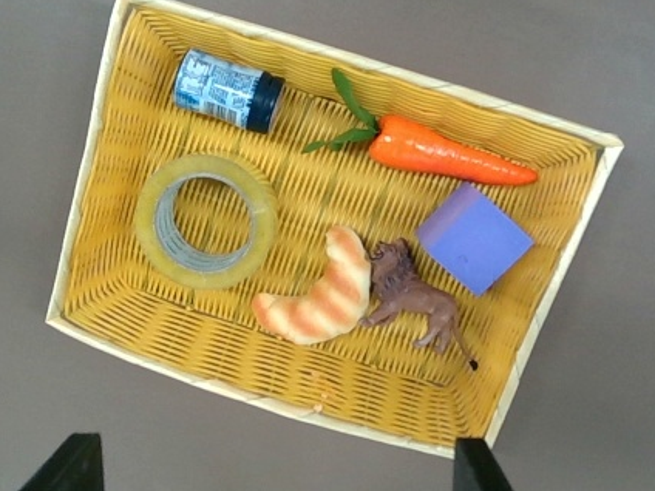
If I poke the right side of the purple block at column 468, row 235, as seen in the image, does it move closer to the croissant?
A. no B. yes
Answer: B
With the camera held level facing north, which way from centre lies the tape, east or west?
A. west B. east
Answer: A
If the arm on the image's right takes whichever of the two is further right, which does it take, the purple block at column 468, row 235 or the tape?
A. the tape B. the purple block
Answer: B
